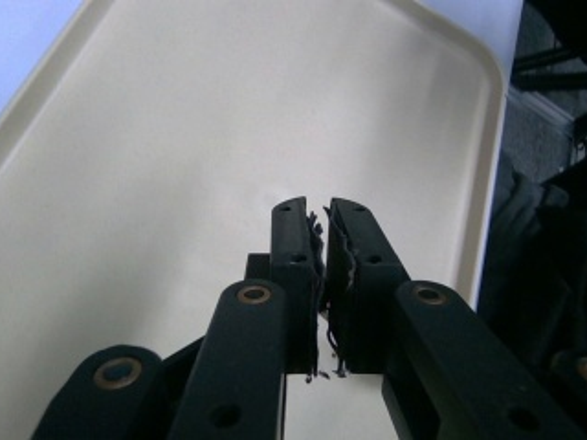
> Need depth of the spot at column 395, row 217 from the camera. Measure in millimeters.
approximately 253 mm
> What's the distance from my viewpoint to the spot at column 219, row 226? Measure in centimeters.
approximately 21.0 cm
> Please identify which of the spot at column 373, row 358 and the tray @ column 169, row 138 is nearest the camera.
the spot at column 373, row 358
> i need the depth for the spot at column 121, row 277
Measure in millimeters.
approximately 186 mm
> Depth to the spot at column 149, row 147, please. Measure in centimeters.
approximately 20.7 cm
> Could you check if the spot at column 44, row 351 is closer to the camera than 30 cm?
yes
